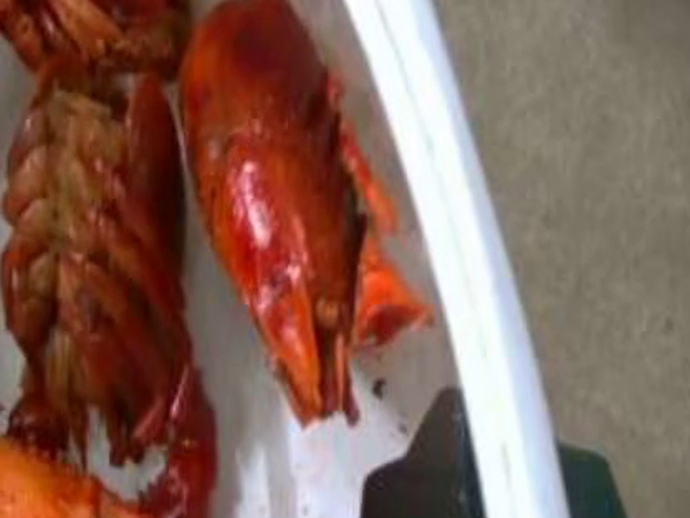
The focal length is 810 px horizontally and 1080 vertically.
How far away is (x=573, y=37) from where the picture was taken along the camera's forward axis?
73.5cm

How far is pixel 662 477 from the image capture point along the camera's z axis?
69.7 cm

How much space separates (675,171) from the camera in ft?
2.28

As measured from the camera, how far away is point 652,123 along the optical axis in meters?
0.70

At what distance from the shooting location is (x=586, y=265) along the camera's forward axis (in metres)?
0.73

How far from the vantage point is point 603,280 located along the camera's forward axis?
2.372 feet

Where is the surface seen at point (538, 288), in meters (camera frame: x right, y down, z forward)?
(0.182, 0.023, 0.749)

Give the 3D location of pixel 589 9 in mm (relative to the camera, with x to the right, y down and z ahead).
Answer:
(220, -165, 729)

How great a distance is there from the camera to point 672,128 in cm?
69.6

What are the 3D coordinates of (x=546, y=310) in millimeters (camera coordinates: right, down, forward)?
(189, 38, 745)

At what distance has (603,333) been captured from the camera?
28.46 inches

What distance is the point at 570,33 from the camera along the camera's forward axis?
2.415ft
